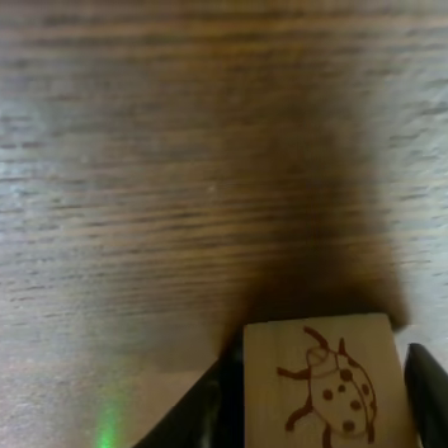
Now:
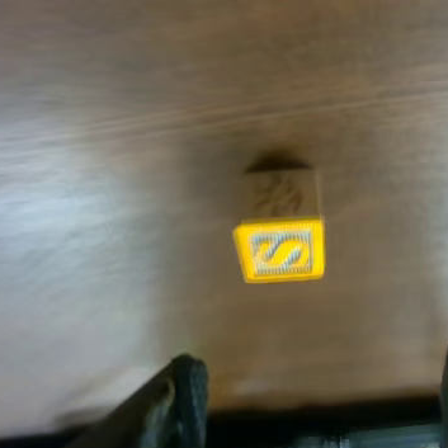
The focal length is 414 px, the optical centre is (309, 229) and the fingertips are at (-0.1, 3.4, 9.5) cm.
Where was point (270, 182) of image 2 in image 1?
[310, 347]
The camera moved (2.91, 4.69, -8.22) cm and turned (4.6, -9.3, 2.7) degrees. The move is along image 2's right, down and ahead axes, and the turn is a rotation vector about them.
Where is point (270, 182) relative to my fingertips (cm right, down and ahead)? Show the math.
In image 1: (310, 347)
Lens distortion: small
With the camera's turn undone = (310, 347) rotated by (-4.6, 9.3, -2.7) degrees = (385, 384)
Shift in y = 384 - 182 = 202 px
Pixels from centre = 384 - 229 = 155 px
Depth = (focal length · move down - pixels from centre · move ahead) / shift = (414 · 4.69 - 155 · (-8.22)) / 202 = (1941.66 - (-1274.1)) / 202 = 3215.76 / 202 = 15.9 cm
Right of the camera = (x - centre x) · depth / focal length = (270 - 309) · 15.9 / 414 = -1.5 cm
Down from the camera = (y - centre y) · depth / focal length = (182 - 229) · 15.9 / 414 = -1.8 cm
From the fingertips = (right, down, depth) - fingertips = (-1.5, -1.8, 15.9) - (-0.1, 3.4, 9.5) = (-1.4, -5.2, 6.4) cm
Between the fingers? no
